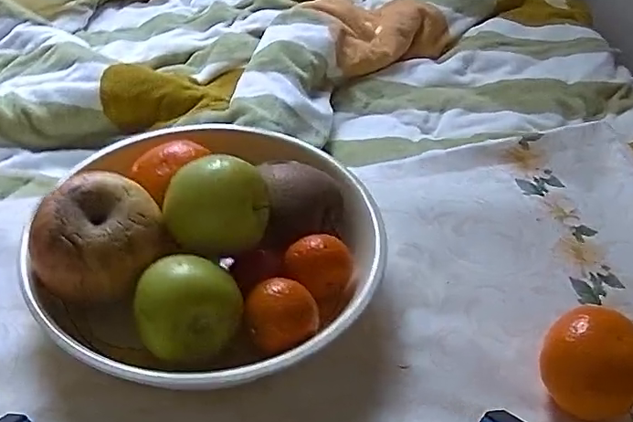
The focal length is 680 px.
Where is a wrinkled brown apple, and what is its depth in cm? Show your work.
Location: (96, 237)
Endpoints: (44, 292), (145, 191)
Size in pixels = √((145 − 44)² + (292 − 191)²) = 143 px
True size ≈ 7.1 cm
Distance from the camera = focal length × true size ÷ size in pixels = 680 × 7.1 ÷ 143 = 33.8 cm
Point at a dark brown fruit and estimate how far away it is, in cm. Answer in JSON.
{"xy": [306, 198], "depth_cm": 36.1}
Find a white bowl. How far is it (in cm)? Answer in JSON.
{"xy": [370, 285], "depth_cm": 32.6}
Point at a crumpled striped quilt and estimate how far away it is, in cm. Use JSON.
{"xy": [36, 38], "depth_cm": 88.5}
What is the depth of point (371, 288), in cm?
32.5
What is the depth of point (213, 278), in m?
0.309
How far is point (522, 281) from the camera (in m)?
0.371
